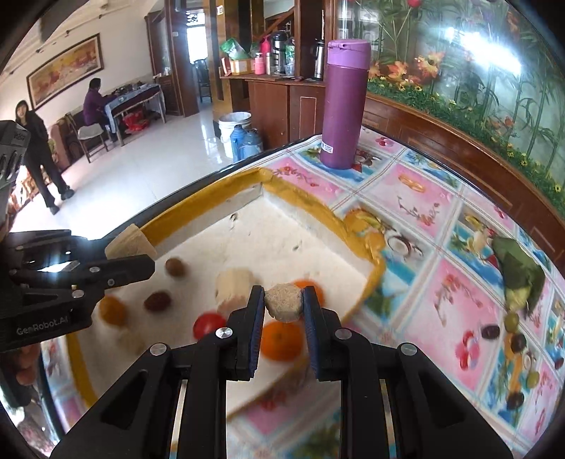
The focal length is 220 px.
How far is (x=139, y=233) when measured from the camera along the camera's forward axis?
13.0cm

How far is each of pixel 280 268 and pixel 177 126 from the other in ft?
10.87

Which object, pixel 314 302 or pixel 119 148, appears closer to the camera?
pixel 314 302

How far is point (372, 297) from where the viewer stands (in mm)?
194

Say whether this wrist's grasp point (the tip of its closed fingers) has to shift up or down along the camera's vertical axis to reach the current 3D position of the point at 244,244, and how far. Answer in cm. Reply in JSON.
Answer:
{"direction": "up", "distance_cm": 2.7}

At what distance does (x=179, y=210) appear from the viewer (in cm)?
21.5

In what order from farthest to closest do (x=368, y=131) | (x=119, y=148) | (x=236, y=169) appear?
(x=119, y=148) → (x=368, y=131) → (x=236, y=169)

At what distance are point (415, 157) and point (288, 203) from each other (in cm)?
30.5

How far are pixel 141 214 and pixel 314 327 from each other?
0.30 meters

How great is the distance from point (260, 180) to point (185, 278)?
14.2 cm

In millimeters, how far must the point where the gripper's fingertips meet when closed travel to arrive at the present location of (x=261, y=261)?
96

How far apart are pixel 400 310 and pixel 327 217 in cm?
12.0

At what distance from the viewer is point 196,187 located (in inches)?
11.99

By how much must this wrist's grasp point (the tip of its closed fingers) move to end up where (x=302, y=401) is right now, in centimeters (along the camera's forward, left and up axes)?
(0.6, -1.6, -9.5)

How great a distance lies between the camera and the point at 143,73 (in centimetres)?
281.2

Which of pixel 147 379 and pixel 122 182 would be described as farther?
pixel 122 182

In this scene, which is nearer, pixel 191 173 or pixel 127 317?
pixel 127 317

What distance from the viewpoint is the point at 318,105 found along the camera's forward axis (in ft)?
3.81

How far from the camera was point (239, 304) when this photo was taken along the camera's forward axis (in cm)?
16.8

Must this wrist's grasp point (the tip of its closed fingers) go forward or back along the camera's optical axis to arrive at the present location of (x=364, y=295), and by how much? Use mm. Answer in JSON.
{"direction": "forward", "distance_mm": 26}

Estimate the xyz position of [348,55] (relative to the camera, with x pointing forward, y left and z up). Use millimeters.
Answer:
(203, -90, 240)

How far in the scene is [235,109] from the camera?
69.26 inches

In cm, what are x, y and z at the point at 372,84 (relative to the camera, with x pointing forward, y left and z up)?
(89.4, -50.1, 82.5)

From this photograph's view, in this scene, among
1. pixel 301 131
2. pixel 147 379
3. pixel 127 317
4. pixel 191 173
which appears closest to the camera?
pixel 147 379

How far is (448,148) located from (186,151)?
90.35 inches

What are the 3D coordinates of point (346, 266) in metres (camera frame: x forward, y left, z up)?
(0.213, -0.067, -0.031)

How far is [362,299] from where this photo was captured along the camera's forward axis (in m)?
0.15
